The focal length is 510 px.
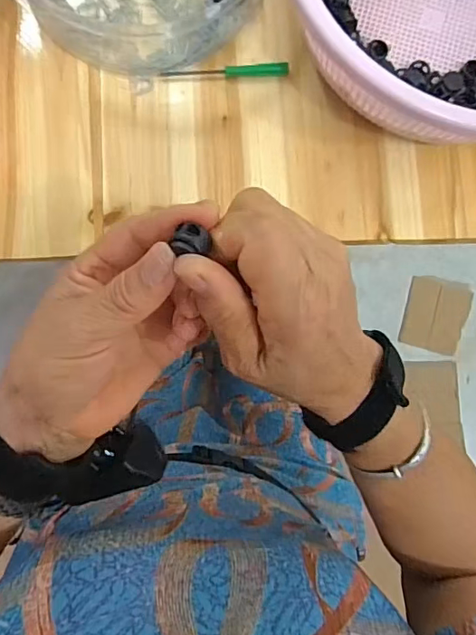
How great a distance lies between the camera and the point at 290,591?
0.26 metres

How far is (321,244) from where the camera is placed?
0.22 m

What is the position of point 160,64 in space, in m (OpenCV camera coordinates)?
(-0.060, -0.196, 0.394)

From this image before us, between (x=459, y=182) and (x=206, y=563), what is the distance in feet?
1.09

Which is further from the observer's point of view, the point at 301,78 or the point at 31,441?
the point at 301,78

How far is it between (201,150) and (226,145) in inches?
0.79

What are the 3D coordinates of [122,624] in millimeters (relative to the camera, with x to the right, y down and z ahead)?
(-52, 138, 229)

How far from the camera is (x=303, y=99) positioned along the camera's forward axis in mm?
400

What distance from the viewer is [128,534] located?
0.28 m

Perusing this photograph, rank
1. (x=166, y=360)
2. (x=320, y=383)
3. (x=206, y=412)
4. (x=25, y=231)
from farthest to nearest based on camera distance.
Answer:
(x=206, y=412) → (x=25, y=231) → (x=166, y=360) → (x=320, y=383)

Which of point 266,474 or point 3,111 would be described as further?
point 266,474

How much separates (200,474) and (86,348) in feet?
0.83

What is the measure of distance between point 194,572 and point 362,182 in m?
0.30

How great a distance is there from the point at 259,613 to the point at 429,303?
108.7cm

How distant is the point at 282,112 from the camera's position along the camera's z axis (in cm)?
39.8

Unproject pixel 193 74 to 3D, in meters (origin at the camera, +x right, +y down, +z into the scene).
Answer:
(-0.035, -0.189, 0.396)

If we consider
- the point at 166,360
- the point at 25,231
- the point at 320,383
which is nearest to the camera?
the point at 320,383

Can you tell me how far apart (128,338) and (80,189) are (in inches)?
6.66

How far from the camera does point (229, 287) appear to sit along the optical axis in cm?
21.2

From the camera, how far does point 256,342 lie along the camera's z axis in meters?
0.23

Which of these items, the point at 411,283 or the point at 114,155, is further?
the point at 411,283

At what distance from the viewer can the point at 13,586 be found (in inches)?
9.80

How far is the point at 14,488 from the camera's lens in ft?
0.89
